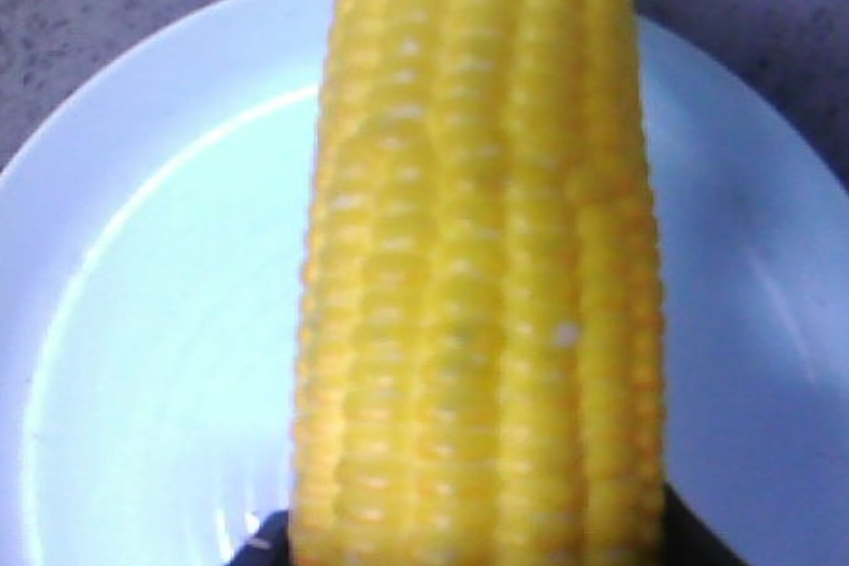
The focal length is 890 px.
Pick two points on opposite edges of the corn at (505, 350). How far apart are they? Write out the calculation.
Physical size: about 3.8 cm
Edge pixels: (300, 350), (659, 350)
Size in the image = 659 - 300 = 359 px
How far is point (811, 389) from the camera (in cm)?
14.9
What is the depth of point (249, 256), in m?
0.18
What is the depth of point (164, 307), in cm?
18.0
